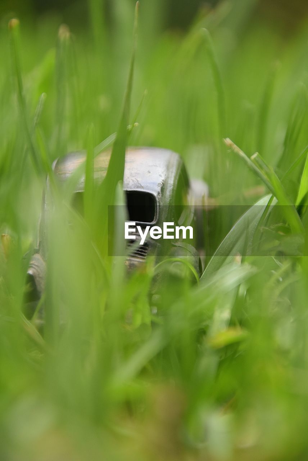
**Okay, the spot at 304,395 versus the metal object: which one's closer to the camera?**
the spot at 304,395

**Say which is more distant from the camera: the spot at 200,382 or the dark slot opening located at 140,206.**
the dark slot opening located at 140,206

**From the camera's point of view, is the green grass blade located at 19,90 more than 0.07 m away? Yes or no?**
yes

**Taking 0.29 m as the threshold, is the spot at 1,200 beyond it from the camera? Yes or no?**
no

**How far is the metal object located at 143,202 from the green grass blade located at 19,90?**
0.035 m

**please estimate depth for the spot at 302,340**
0.114 m

